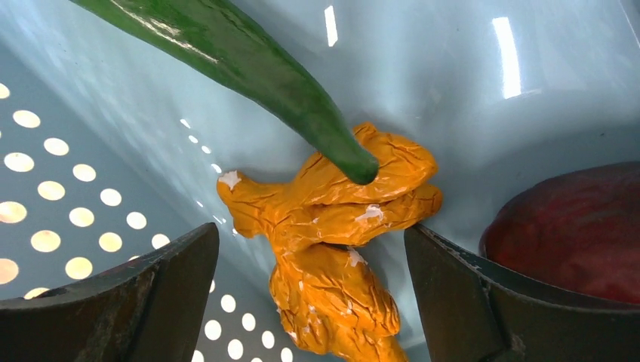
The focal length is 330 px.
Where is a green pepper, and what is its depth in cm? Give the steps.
Position in the image: (203, 32)
Opposite edges: (225, 86), (261, 28)
Apparent span = √((261 - 225)² + (86 - 28)²) = 68 px
Real span ≈ 2.2 cm
Distance = focal length × real span / apparent span = 330 × 2.2 / 68 = 10.7 cm
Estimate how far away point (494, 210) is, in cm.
13.6
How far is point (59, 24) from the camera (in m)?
0.135
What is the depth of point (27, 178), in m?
0.121
